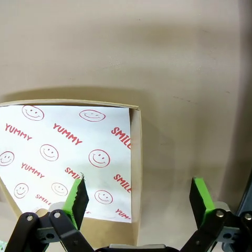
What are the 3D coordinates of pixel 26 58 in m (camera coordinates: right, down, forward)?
(-0.080, -0.054, 0.132)

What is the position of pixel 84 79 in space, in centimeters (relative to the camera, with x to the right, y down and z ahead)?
(-3.0, -3.3, 13.2)

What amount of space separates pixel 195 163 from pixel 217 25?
105 millimetres

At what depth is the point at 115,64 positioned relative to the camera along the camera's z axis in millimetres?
125

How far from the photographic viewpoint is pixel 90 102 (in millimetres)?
119

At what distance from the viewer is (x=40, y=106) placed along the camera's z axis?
12.1 centimetres

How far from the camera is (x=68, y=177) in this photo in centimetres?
16.7

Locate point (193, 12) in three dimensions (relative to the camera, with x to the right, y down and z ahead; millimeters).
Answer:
(43, -75, 104)

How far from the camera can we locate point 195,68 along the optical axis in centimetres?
11.8

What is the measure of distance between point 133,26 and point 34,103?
0.276ft

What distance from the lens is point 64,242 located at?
0.071m

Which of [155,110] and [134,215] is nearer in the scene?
[155,110]

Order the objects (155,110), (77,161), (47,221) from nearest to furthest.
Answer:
1. (47,221)
2. (155,110)
3. (77,161)

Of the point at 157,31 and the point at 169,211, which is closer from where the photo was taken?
the point at 157,31

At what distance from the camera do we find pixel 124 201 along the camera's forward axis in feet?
0.556

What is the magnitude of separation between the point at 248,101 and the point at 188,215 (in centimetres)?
12.1

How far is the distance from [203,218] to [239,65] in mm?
104

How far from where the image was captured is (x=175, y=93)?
0.416 ft

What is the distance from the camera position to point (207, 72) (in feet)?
0.386

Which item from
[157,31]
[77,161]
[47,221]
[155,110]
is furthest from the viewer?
[77,161]

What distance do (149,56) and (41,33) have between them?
83mm

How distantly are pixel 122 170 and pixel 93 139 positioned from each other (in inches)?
1.45

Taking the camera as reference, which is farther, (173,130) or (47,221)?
(173,130)
